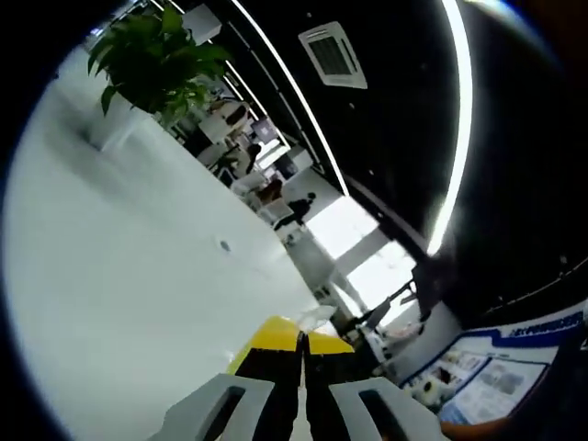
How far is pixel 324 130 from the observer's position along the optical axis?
3930mm

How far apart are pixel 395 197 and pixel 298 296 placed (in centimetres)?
372.8

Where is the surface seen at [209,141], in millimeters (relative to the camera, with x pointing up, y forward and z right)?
(1311, 2102, -1241)

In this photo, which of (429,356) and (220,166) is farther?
(429,356)

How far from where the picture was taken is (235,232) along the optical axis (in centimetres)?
68.5

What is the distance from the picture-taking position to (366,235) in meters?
5.18

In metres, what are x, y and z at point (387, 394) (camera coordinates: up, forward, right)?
(-0.052, 0.045, 0.028)

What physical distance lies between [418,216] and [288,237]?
120.50 inches

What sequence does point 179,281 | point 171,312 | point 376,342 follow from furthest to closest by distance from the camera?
1. point 376,342
2. point 179,281
3. point 171,312

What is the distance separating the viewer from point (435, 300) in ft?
3.75

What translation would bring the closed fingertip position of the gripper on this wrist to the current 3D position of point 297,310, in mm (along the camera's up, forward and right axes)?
(-213, 572, -23)

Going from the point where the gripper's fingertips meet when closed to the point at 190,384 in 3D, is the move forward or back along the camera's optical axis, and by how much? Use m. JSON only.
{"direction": "forward", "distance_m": 0.036}

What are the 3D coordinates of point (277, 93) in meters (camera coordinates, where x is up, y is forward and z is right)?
(3.913, 4.045, -0.697)

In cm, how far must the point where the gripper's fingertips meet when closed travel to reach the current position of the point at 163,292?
23.8

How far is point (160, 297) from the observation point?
21.8 cm

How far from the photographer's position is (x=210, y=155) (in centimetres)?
251.0

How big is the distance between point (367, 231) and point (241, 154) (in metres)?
3.90

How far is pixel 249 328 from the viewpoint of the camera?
1.217ft

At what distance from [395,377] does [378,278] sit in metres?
2.49

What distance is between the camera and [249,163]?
2.56 m

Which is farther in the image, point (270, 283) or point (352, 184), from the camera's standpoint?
point (352, 184)

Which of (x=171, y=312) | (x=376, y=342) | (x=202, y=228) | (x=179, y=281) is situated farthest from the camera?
(x=376, y=342)

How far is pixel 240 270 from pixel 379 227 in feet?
16.95

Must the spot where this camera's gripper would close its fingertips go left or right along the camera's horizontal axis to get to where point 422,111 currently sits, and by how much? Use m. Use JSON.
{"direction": "right", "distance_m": 1.335}

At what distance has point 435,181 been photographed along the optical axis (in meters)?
2.27

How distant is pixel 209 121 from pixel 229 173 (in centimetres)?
79.2

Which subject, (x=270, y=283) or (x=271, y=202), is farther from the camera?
(x=271, y=202)
